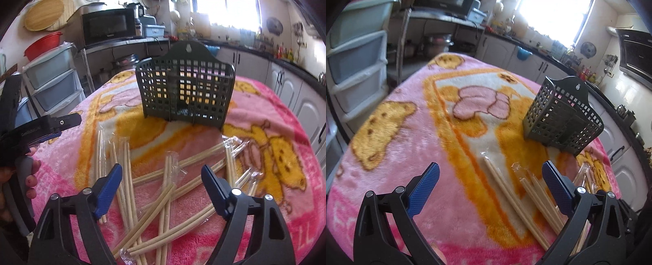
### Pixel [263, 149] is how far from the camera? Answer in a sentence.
Pixel [263, 149] has a depth from the camera of 17.8 cm.

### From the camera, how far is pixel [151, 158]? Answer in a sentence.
Relative to the camera, pixel [151, 158] sits at a depth of 19.2 cm.

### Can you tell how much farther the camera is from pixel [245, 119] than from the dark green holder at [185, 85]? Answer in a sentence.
The depth of pixel [245, 119] minus the depth of the dark green holder at [185, 85] comes out to 4.0 cm.

